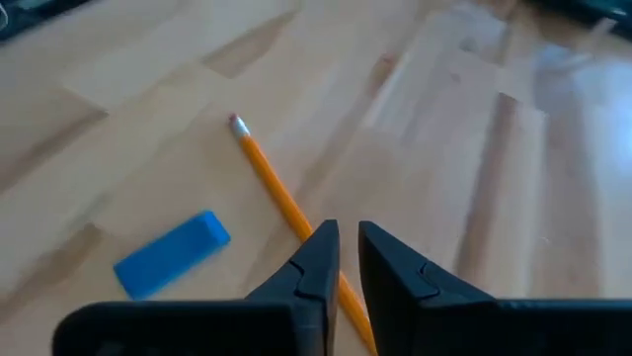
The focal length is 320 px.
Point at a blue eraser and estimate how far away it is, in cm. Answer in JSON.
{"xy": [145, 271], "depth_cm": 14.1}
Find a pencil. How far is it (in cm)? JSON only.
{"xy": [350, 301], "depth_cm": 15.5}
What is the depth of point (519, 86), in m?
0.284
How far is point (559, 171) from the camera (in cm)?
23.3
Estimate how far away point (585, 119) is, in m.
0.276
